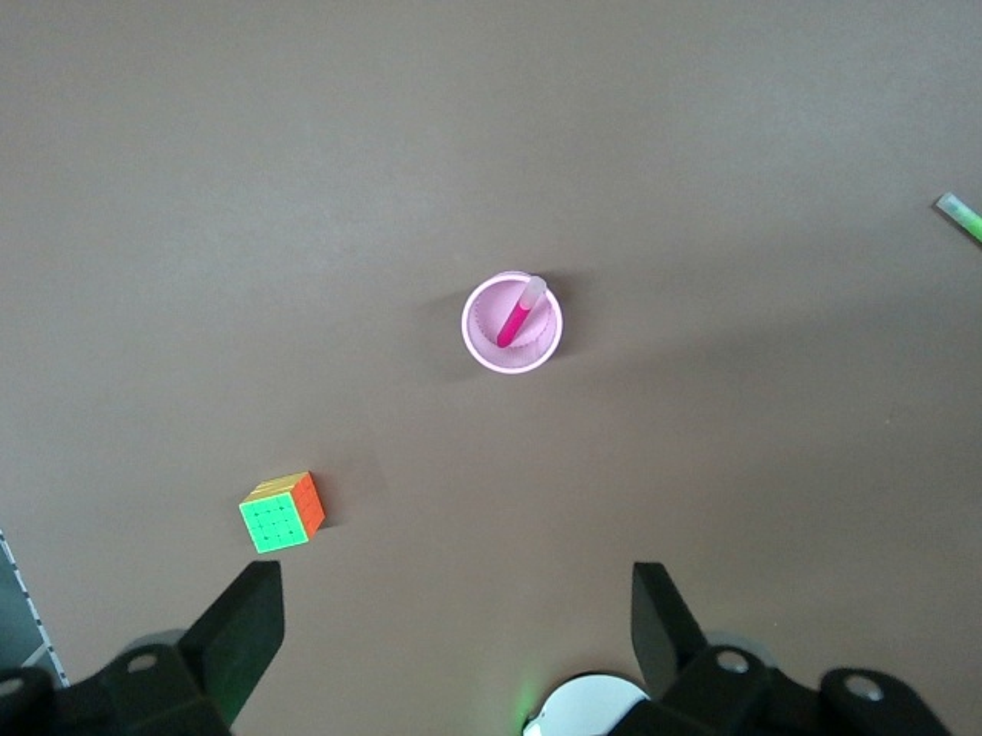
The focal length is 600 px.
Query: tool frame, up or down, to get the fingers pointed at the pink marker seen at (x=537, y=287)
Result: up
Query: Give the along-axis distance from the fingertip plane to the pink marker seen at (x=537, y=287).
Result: 15 in
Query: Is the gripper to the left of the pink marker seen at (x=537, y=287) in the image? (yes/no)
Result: yes
